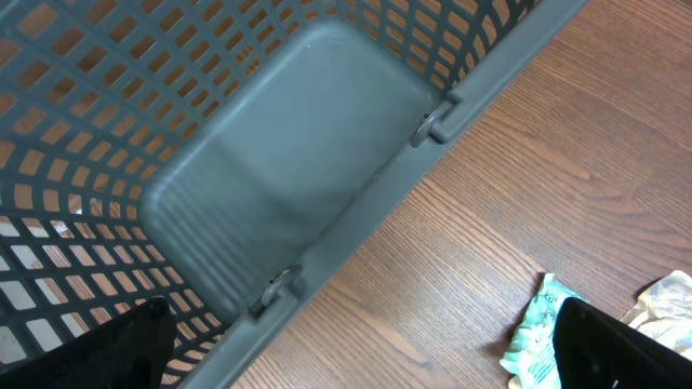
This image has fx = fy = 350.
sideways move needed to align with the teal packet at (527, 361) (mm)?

185mm right

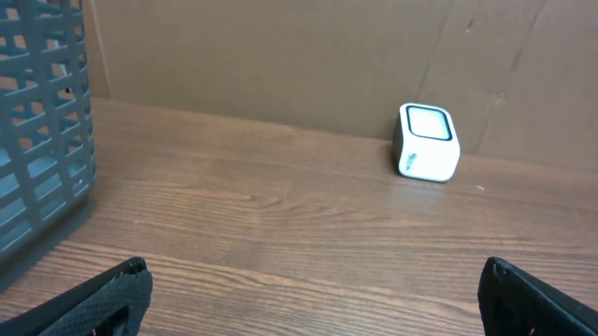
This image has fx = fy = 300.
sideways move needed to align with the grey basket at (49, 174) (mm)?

216mm left

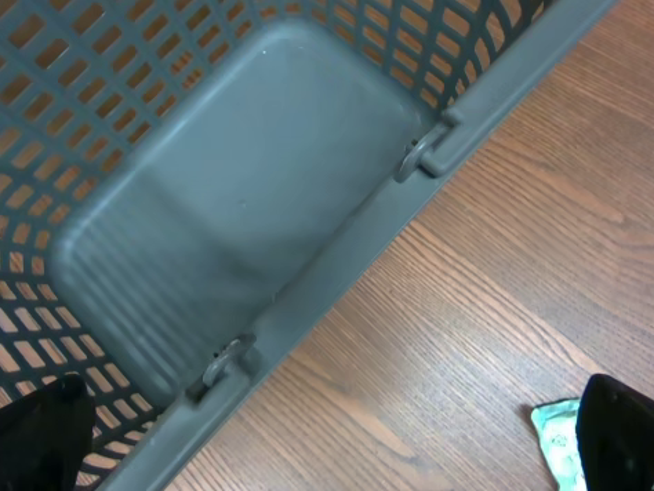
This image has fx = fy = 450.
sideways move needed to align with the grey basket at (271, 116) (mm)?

44mm left

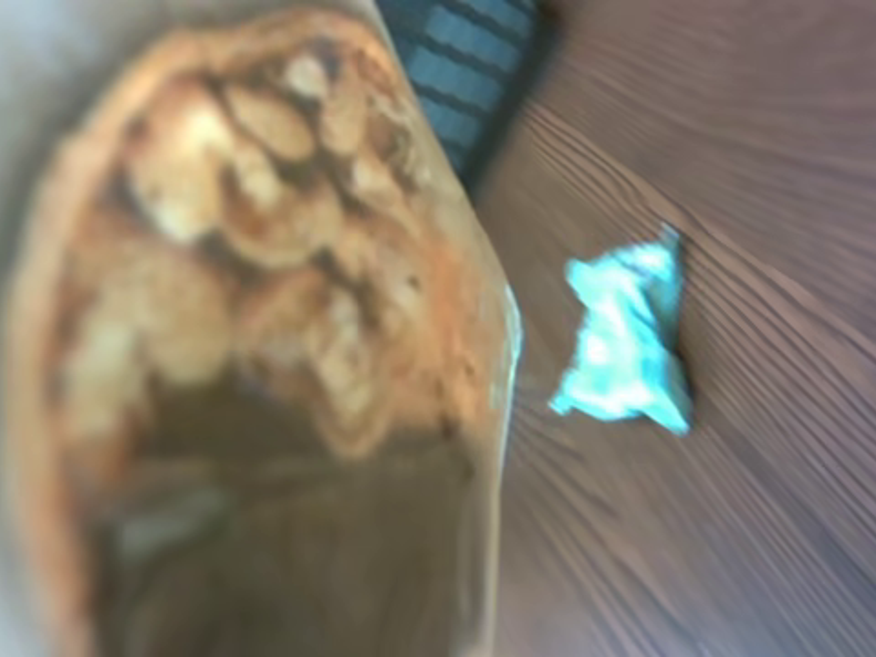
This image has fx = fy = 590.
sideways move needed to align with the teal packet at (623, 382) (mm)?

158mm right

